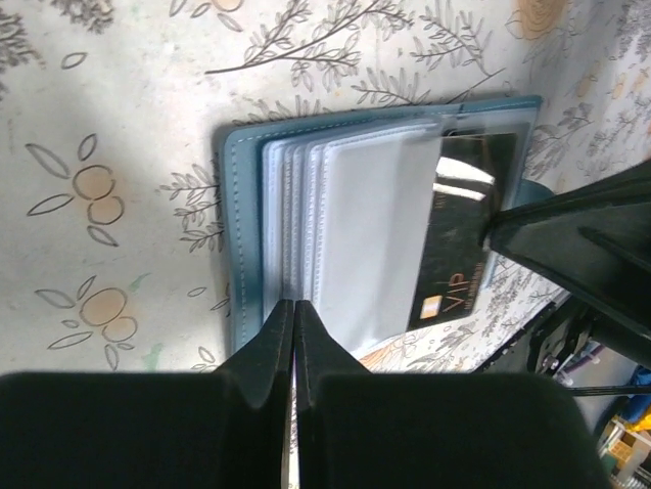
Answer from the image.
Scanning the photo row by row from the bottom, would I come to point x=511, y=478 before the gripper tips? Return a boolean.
true

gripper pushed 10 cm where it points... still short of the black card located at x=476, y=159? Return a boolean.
false

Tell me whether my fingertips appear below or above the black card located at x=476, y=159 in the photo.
below

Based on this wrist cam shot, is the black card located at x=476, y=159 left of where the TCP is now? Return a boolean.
false

